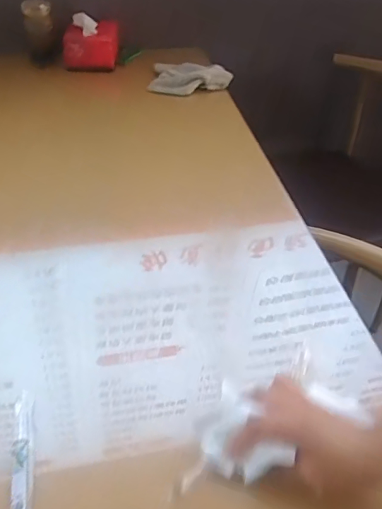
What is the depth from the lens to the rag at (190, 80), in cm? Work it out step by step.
Edges: (152, 79), (232, 79)
True span parallel to the image plane ≈ 17.3 cm
Span in pixels = 232 - 152 = 80 px
Focal length ≈ 490 px
Depth = focal length * true span / span in pixels = 490 * 17.3 / 80 = 106.0 cm
